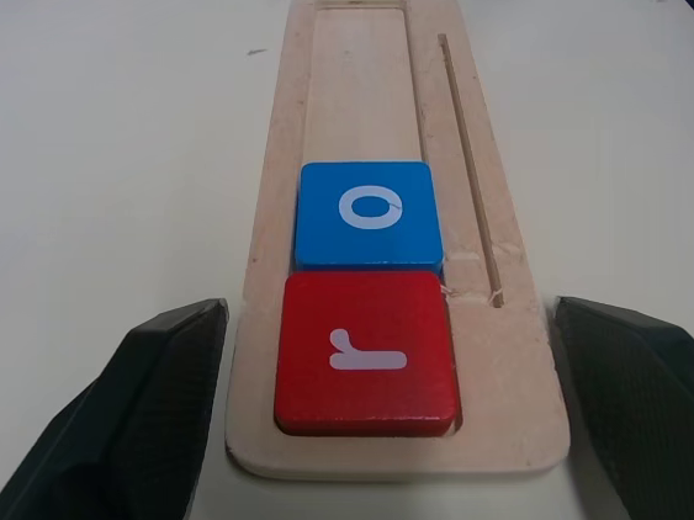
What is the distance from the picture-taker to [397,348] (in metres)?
0.086

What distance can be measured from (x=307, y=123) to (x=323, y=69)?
0.029 metres

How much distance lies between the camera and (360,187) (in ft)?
0.363

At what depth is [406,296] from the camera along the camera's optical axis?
0.093m

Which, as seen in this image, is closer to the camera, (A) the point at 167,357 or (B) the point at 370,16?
(A) the point at 167,357

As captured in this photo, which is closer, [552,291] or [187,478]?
[187,478]

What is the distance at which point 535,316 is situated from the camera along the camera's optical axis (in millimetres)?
95

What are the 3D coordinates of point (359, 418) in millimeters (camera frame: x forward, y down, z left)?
(79, 26, -2)

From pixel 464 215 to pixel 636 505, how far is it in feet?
0.219

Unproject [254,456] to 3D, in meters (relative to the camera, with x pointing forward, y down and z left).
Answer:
(0.081, 0.033, 0.016)

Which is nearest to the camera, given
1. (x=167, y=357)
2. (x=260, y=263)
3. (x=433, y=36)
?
(x=167, y=357)

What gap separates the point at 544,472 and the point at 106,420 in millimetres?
69

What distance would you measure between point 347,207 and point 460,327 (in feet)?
0.116

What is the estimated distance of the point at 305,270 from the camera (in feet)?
0.328

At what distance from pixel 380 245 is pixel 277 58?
0.102m

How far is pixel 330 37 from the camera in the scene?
6.69 inches

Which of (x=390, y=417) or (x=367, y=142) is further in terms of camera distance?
(x=367, y=142)

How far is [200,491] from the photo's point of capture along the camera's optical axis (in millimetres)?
84

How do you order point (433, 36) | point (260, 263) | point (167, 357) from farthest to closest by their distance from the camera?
point (433, 36), point (260, 263), point (167, 357)

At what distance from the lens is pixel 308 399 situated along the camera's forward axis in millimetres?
81

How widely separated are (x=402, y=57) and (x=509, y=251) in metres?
0.087

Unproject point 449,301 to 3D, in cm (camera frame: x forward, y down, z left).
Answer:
(9.9, 0.9, -2.1)

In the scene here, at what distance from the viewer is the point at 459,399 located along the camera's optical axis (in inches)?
3.36
